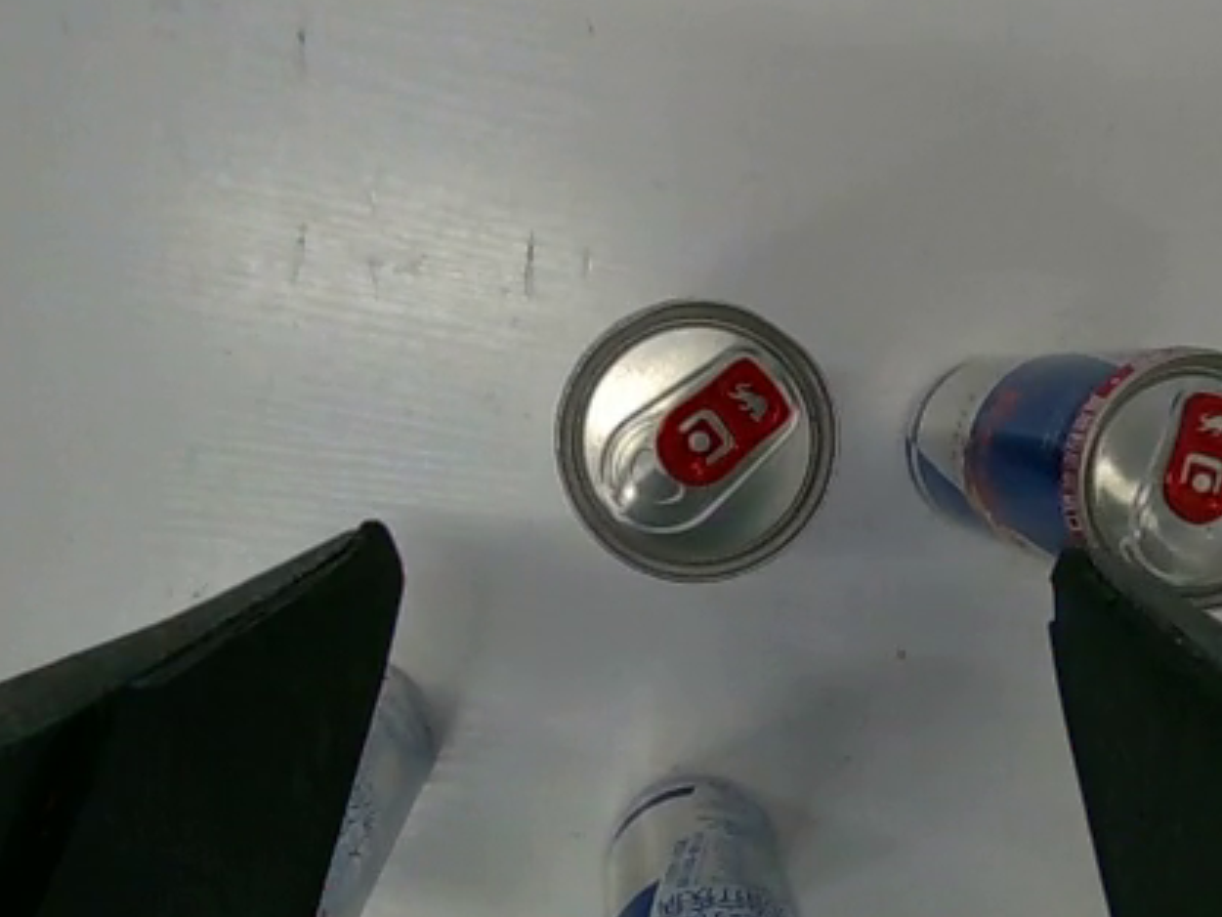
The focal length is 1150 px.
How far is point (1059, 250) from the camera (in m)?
0.352
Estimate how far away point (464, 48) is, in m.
0.327
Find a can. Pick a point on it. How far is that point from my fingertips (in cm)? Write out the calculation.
Where the fingertips would meet: pixel (720, 566), depth ≈ 14.9 cm
Can: pixel (695, 420), depth ≈ 20.7 cm
Forward = object depth − fingertip depth = 20.7 − 14.9 = 5.8 cm
Right of the fingertips ≈ -0.7 cm
Down from the fingertips ≈ -1.9 cm
Straight-line distance = √(forward² + right² + down²) = √(5.8² + (-0.7)² + (-1.9)²) = 6.1 cm
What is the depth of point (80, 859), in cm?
8.2
